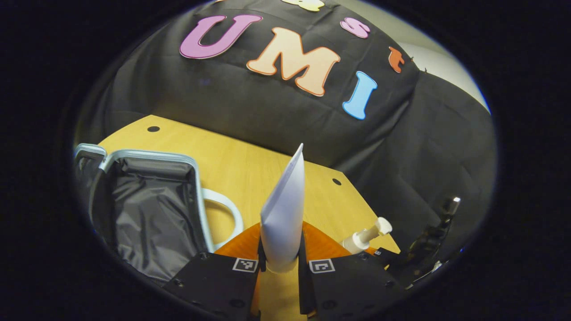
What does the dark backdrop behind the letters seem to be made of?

It seems to be made of black fabric.

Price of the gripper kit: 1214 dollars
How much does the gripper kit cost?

The gripper kit costs 1214 dollars.

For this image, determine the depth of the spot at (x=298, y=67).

About 40.7 cm

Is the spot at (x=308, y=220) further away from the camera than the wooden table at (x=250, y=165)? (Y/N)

N

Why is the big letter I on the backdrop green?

It isn't green; it's light blue.

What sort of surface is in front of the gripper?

A light wooden table

